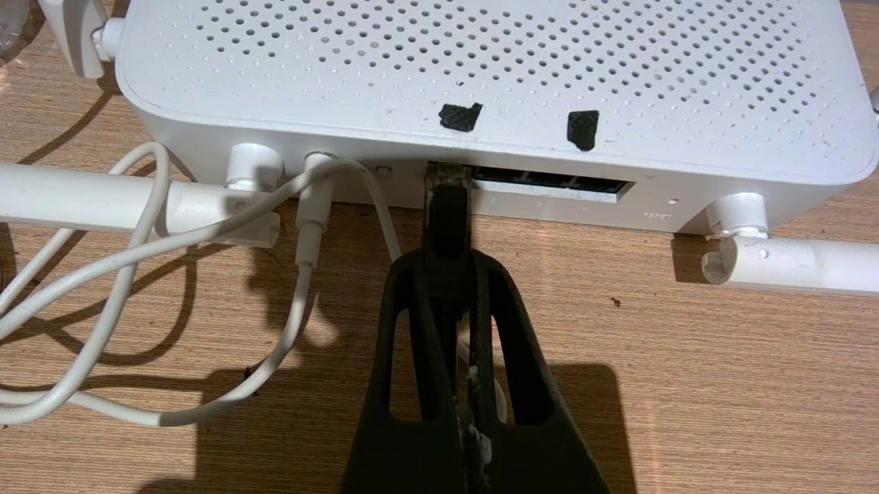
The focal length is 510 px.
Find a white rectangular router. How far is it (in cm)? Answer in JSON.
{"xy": [721, 87], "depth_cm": 13.2}
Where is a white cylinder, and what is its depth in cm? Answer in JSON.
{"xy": [851, 268], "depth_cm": 13.1}
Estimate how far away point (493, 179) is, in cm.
14.1
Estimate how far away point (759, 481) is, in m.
0.137
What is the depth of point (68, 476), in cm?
12.3
